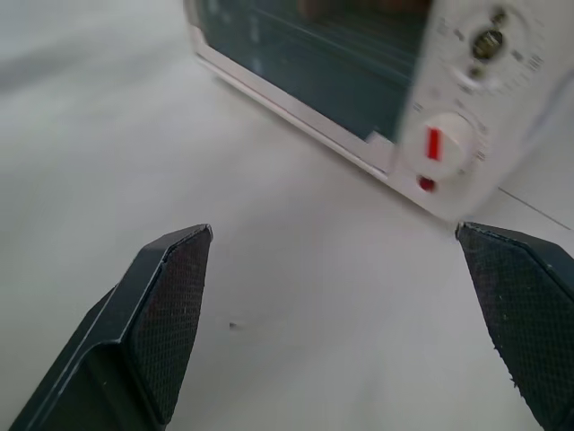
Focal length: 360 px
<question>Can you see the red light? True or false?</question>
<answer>True</answer>
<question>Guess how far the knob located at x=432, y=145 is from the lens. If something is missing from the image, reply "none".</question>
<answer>20.2cm</answer>
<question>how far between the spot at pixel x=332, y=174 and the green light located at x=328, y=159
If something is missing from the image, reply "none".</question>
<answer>none</answer>
